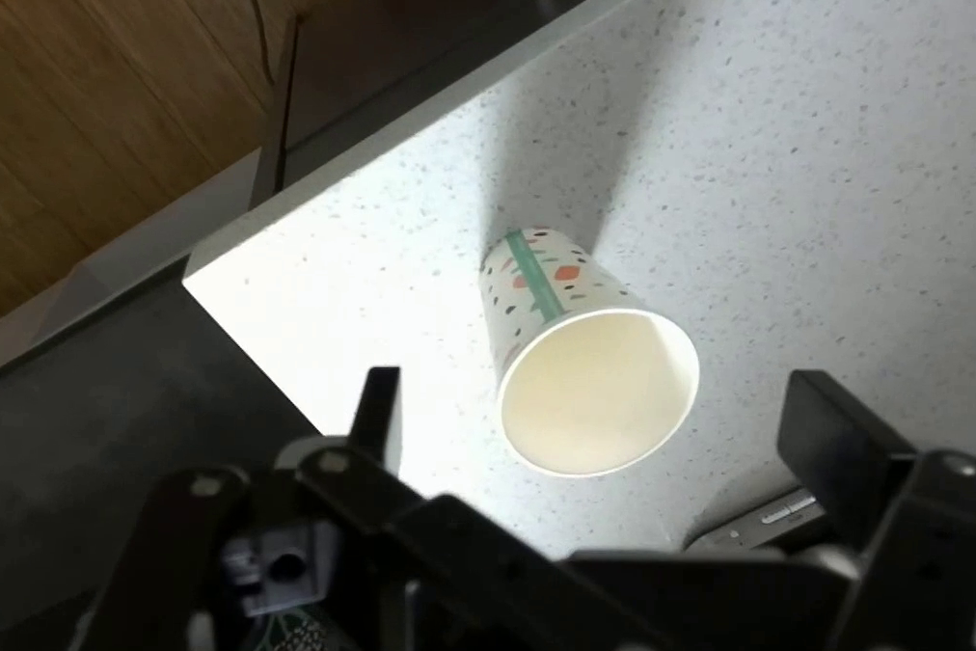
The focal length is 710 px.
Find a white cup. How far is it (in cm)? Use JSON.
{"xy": [594, 359], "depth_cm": 33.1}
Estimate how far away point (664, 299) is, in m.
0.411
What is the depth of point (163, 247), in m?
1.012
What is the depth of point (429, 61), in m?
0.500
